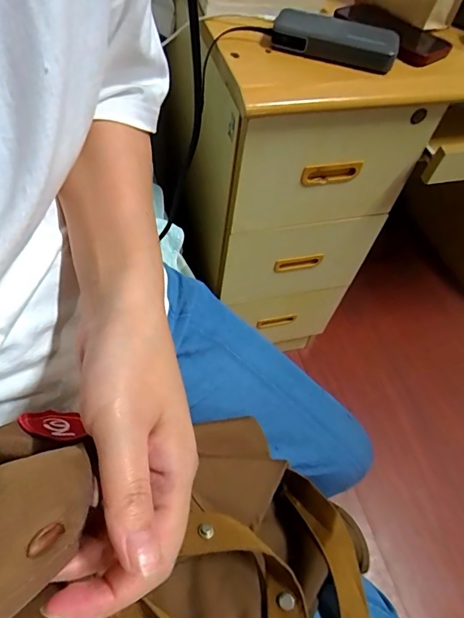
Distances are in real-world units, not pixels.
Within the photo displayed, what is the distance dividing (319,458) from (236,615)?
9.35 inches

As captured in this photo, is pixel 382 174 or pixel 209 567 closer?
pixel 209 567

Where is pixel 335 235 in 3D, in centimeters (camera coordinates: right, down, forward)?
(20.1, -14.4, 83.2)

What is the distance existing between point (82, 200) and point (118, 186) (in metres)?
0.024

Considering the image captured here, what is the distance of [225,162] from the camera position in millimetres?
624

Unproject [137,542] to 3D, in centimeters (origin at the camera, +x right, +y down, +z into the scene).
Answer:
(-3.7, 8.9, 16.4)

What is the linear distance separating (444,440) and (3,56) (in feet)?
4.035

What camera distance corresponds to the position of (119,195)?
26.1cm

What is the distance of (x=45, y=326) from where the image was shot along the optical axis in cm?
26.7

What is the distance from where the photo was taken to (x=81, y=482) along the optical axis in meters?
0.174

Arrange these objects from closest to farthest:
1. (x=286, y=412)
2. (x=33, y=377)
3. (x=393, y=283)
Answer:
1. (x=33, y=377)
2. (x=286, y=412)
3. (x=393, y=283)

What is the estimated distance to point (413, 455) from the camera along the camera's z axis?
1.060m

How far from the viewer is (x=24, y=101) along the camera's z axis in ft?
0.584

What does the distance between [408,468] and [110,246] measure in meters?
1.023

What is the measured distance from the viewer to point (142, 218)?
256mm

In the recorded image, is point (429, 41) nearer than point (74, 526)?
No

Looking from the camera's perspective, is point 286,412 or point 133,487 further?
point 286,412

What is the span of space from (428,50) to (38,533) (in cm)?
81.9

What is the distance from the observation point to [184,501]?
0.194 metres

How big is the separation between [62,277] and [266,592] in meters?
0.267

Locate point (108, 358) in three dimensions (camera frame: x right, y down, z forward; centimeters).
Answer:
(-5.5, 2.2, 18.8)

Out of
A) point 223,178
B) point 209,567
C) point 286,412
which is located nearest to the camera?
point 209,567

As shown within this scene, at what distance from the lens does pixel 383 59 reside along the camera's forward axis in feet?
1.857
